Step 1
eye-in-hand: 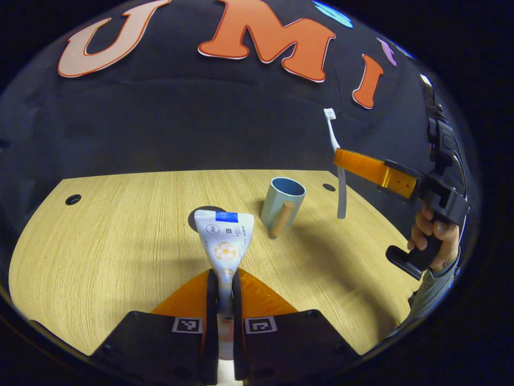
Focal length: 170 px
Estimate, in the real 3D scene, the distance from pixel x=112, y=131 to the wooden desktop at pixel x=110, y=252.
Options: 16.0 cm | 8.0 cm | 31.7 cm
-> 31.7 cm
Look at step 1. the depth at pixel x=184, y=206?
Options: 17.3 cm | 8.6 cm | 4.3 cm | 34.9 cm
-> 34.9 cm
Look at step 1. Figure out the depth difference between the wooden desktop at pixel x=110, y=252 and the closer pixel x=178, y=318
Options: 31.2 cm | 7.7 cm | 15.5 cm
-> 15.5 cm
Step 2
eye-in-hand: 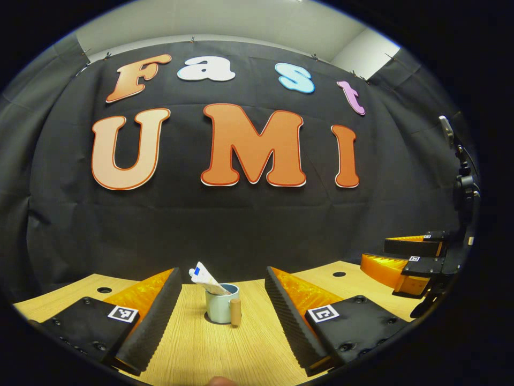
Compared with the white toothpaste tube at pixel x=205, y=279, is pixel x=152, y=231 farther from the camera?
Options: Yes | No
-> Yes
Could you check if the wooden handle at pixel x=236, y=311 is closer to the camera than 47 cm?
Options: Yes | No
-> Yes
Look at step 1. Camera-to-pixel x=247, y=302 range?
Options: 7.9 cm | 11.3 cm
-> 7.9 cm
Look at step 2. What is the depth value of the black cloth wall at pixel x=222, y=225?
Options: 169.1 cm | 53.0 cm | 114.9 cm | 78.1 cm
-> 53.0 cm
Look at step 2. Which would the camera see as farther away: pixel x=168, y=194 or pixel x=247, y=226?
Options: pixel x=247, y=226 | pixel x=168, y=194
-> pixel x=247, y=226
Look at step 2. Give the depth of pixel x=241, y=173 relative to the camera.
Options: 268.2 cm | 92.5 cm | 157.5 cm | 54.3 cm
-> 54.3 cm
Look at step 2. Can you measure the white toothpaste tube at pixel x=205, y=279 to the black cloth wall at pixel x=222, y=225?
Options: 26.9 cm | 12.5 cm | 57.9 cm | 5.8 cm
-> 26.9 cm
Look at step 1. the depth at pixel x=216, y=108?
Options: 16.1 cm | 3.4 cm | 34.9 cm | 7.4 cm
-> 34.9 cm
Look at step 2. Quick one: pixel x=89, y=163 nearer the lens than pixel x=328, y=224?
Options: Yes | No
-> Yes
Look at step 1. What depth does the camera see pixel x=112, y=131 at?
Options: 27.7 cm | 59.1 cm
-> 27.7 cm
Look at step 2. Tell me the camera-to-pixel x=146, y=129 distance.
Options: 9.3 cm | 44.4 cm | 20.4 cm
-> 44.4 cm
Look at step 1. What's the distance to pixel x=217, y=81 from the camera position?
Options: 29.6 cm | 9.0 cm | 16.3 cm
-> 29.6 cm
